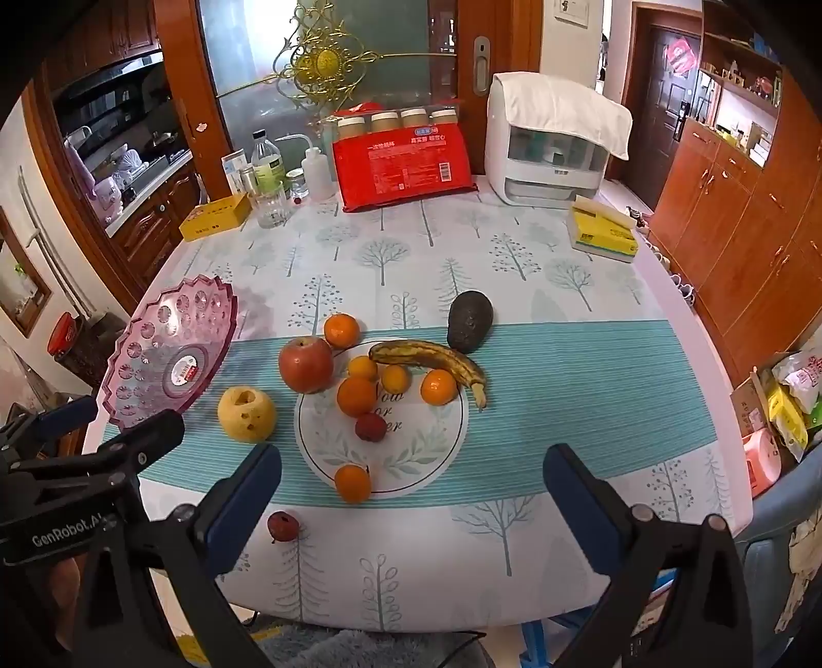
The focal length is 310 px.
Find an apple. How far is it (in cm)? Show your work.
Pixel: (306, 360)
Edges: (306, 336), (306, 393)
Size in pixels = 393 - 336 = 57 px
Physical size ≈ 6.5 cm
Distance = focal length · physical size / size in pixels = 310 · 6.5 / 57 = 35.4 cm
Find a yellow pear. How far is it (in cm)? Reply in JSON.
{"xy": [246, 413], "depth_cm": 29.5}
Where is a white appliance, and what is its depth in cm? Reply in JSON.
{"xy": [552, 135], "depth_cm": 45.3}
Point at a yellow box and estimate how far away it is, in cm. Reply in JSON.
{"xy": [224, 214], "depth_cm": 58.7}
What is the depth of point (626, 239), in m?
0.461
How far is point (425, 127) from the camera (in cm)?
51.3
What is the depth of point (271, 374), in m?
0.386
